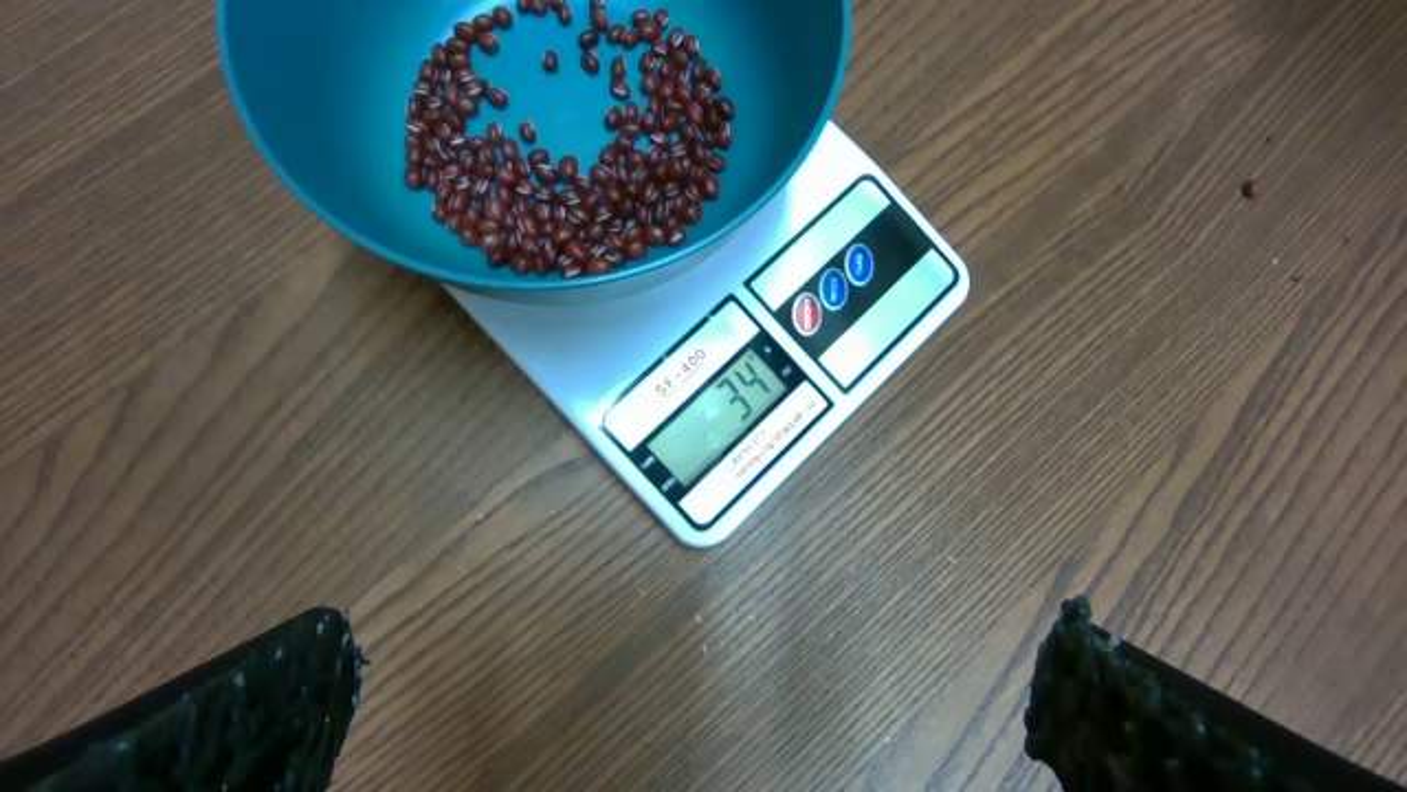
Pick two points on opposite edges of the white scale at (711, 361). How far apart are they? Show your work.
Physical span ~ 15.1 cm
Edge pixels: (575, 425), (866, 157)
Span in pixels = sqrt((866 - 575)**2 + (425 - 157)**2) = 396 px
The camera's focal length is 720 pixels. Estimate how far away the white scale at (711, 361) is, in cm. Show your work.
Depth = focal length * physical span / span in pixels = 720 * 15.1 / 396 = 27.5 cm
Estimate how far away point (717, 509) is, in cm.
25.2
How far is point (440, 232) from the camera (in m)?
0.236
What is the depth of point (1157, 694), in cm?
7.2
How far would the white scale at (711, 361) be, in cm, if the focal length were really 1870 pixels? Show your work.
Depth = focal length * physical span / span in pixels = 1870 * 15.1 / 396 = 71.3 cm
